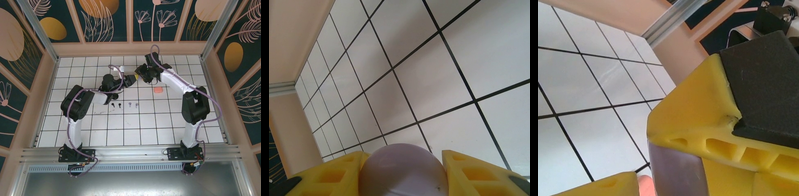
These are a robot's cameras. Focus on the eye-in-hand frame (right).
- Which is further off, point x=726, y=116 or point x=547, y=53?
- point x=547, y=53
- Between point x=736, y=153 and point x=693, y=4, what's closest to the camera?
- point x=736, y=153
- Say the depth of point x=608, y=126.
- 33.5 cm
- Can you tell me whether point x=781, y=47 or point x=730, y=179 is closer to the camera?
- point x=781, y=47
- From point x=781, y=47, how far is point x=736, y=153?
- 4.5 cm
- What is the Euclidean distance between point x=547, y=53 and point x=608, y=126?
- 12.3 cm
